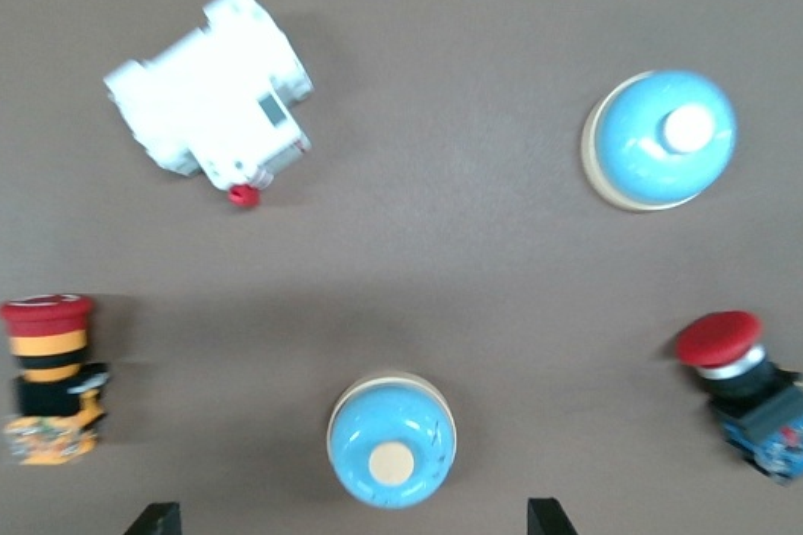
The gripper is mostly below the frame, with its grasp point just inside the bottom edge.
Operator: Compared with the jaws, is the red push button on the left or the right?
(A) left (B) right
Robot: B
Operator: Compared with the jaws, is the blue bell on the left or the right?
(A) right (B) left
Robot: A
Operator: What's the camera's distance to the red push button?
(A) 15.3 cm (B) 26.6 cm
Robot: B
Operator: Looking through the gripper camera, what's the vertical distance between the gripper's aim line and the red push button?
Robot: up 0.9 cm
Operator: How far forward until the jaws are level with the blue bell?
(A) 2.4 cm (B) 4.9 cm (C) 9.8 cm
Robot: C
